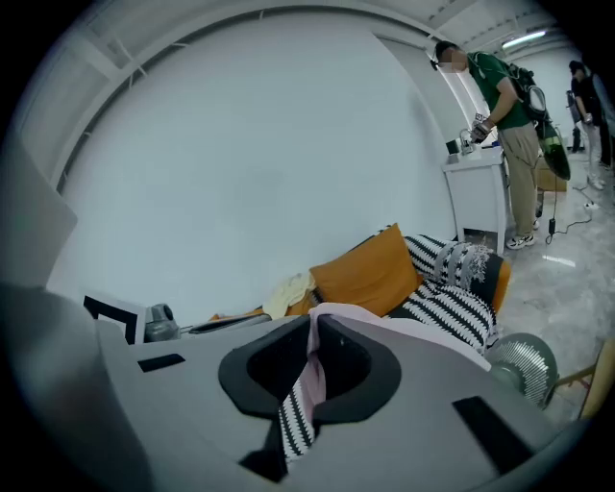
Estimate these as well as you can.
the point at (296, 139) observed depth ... 66.3 centimeters
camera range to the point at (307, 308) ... 61.3 centimeters
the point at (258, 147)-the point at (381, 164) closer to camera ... the point at (258, 147)
